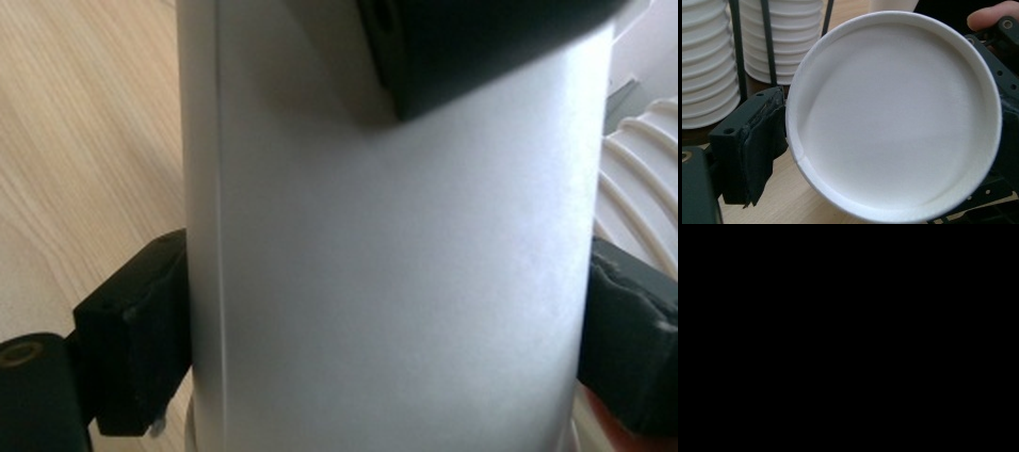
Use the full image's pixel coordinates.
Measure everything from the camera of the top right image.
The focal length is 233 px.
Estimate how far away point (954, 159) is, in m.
0.082
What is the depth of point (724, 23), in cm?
17.7
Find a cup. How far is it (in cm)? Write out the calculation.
Position in the image: (894, 113)
Edges: (785, 116), (1001, 116)
Size in pixels = 1001 - 785 = 216 px
Real size ~ 7.3 cm
Distance = focal length * real size / size in pixels = 233 * 7.3 / 216 = 7.9 cm
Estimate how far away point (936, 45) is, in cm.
8.1
